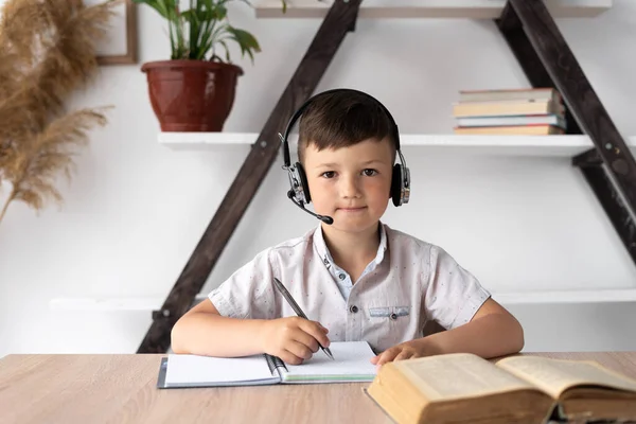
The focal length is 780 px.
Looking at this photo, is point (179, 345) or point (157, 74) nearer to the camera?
point (179, 345)

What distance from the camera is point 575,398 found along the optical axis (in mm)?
756

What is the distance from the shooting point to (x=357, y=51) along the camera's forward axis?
8.05ft

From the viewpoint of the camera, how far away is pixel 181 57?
87.4 inches

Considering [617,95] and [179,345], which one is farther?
[617,95]

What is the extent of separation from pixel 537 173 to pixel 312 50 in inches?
33.2

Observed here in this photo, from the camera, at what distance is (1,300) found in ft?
8.27

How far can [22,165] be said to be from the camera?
91.4 inches

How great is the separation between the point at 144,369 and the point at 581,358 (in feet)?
2.16

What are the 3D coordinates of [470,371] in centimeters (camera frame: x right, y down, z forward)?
(17, 17, 84)

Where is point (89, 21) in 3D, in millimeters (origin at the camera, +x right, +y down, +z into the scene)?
(-701, -584, 2379)

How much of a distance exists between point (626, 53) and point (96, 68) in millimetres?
1684

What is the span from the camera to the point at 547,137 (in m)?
2.14

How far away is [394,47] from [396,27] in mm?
64

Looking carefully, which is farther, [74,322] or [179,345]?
[74,322]

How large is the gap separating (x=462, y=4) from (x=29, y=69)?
1.33 meters

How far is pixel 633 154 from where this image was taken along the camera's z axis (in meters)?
2.43

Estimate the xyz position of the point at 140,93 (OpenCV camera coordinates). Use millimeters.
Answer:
(-563, -375, 2459)

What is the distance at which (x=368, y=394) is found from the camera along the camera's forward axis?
95 centimetres

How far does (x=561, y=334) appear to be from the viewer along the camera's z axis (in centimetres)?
252

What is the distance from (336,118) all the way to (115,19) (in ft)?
4.45
